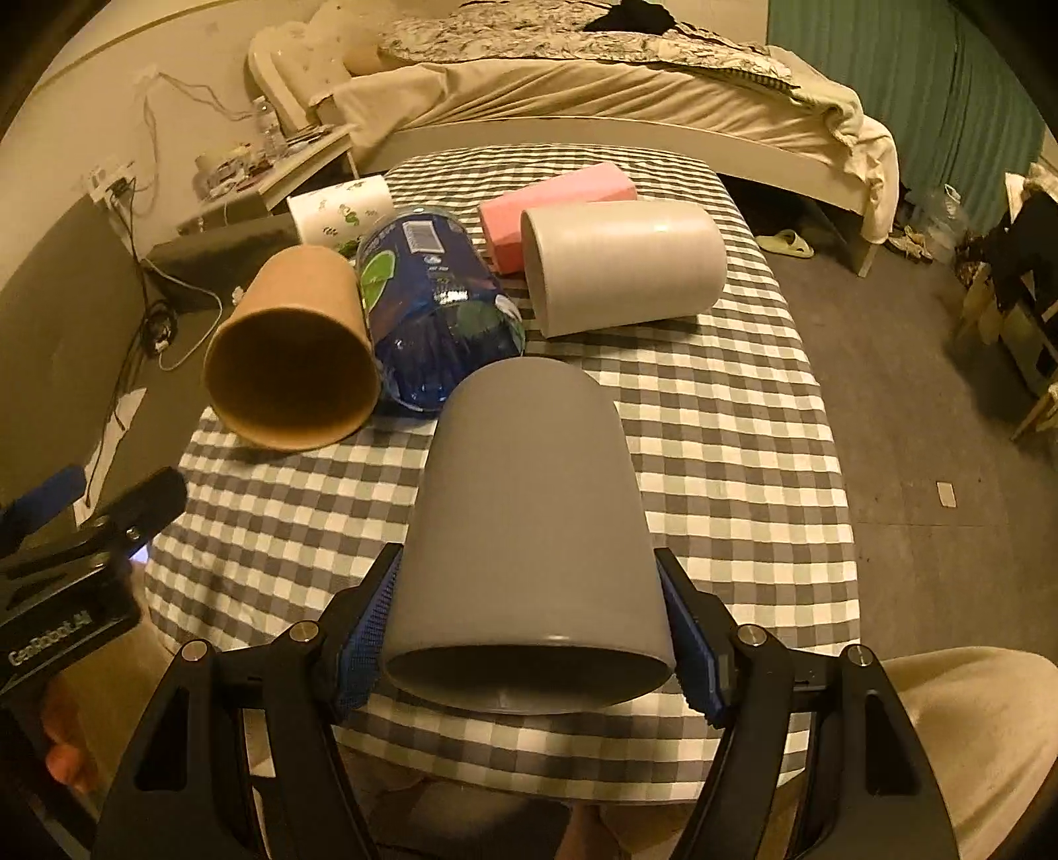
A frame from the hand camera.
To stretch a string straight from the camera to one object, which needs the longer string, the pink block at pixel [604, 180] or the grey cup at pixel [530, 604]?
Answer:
the pink block
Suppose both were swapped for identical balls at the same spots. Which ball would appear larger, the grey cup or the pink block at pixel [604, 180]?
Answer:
the grey cup
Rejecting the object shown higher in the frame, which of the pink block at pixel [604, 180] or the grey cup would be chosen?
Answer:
the grey cup
